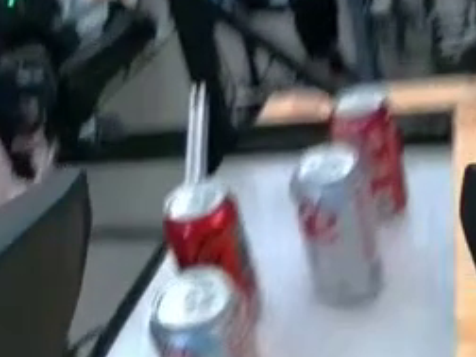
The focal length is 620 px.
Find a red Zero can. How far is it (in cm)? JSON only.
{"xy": [363, 127], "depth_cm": 59.0}
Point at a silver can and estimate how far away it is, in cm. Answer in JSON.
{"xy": [204, 337], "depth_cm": 38.3}
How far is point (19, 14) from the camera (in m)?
0.836
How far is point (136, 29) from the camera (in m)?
1.092
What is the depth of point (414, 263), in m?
0.569
